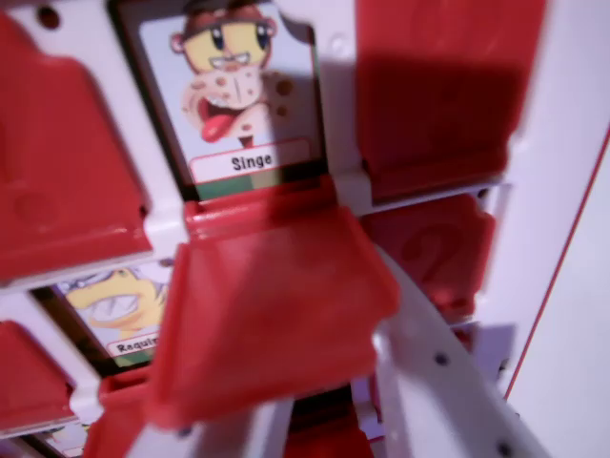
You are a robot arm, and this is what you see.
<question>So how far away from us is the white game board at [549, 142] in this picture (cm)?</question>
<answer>About 5.8 centimeters</answer>
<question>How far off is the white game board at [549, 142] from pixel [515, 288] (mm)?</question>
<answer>About 37 millimeters</answer>
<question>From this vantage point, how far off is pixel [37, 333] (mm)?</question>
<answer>About 63 millimeters</answer>
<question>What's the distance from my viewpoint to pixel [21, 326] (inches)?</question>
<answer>About 2.4 inches</answer>
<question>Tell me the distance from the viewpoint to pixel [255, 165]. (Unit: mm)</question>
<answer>About 59 millimeters</answer>
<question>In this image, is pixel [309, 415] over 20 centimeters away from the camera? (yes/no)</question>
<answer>No</answer>
